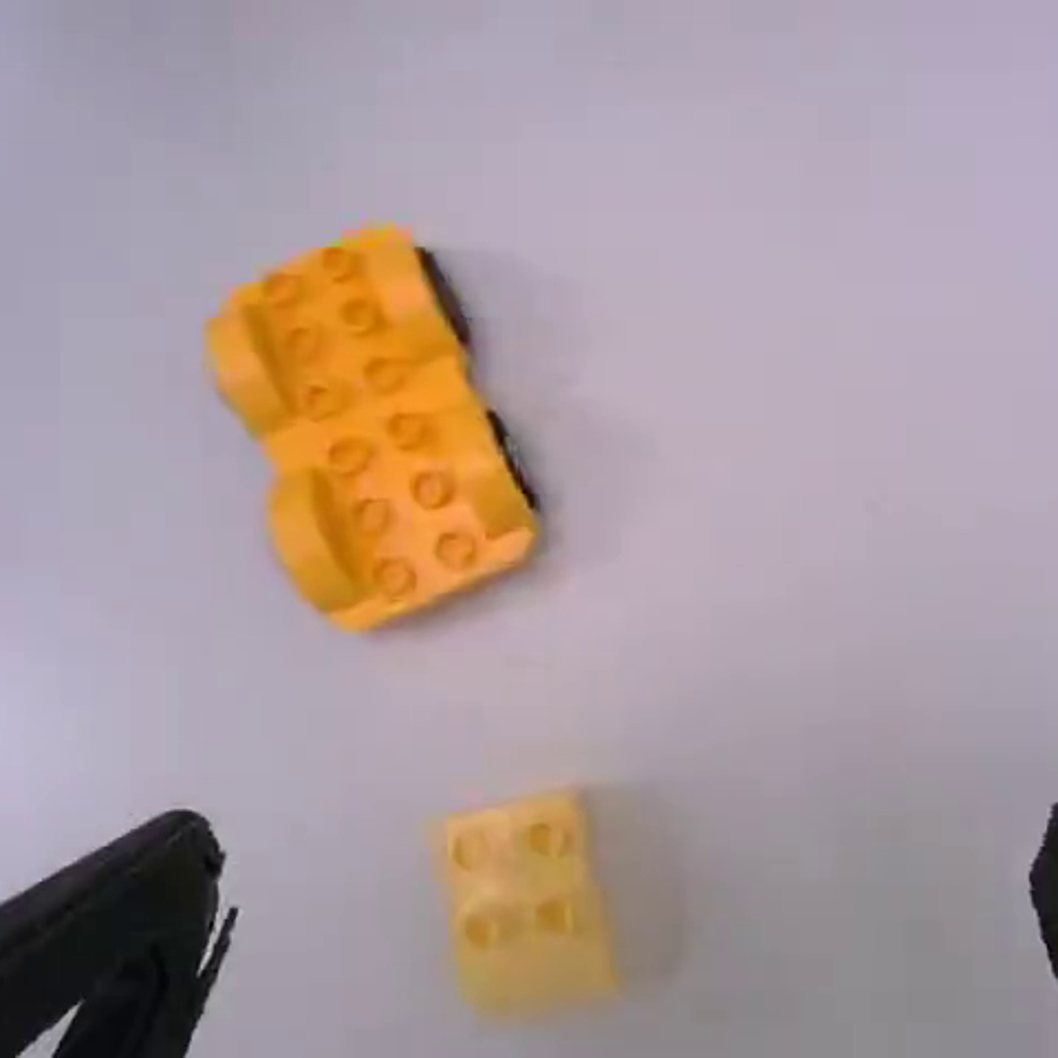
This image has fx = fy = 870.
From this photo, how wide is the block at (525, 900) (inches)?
The block at (525, 900): about 1.3 in.
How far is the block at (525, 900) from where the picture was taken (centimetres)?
That's 18.8 cm.
